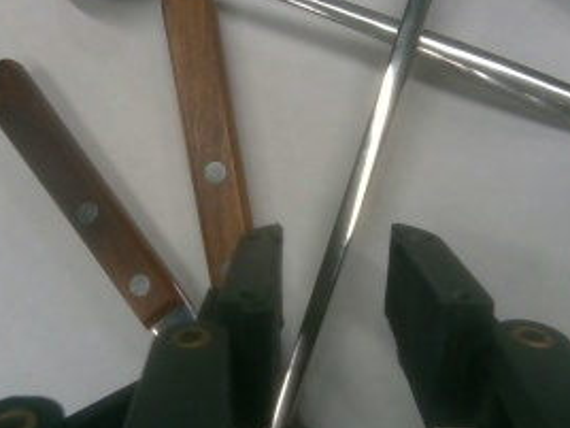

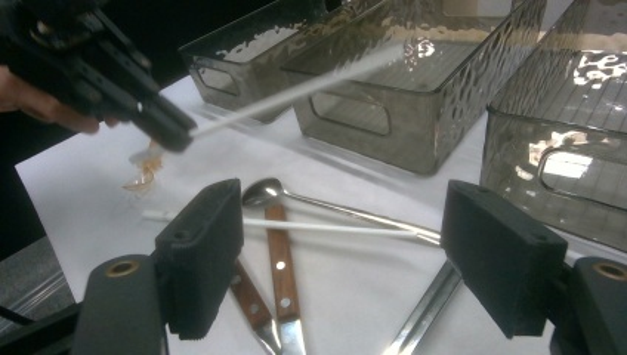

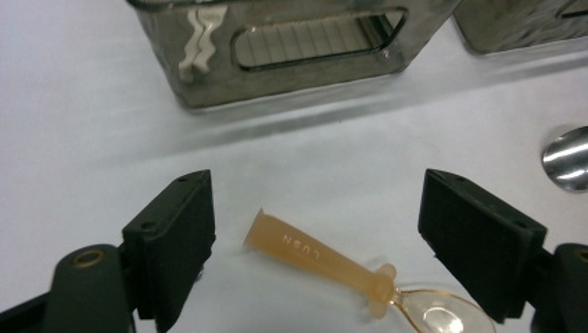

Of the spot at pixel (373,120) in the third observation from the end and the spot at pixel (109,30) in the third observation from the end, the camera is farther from the spot at pixel (109,30) in the third observation from the end.
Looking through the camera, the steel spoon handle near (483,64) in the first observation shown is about 5.2 inches away.
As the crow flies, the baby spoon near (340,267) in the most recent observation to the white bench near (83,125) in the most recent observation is 6.2 inches.
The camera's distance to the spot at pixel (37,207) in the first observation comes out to 5.8 inches.
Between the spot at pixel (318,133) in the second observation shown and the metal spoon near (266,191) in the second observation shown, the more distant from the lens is the spot at pixel (318,133) in the second observation shown.
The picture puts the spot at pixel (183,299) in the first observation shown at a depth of 5.0 inches.
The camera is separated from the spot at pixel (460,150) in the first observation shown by 5.1 inches.
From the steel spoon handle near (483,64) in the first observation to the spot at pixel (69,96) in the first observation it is 5.1 inches.
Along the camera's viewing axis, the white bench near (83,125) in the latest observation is 6.4 inches out.
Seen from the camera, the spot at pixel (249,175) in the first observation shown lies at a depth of 5.4 inches.
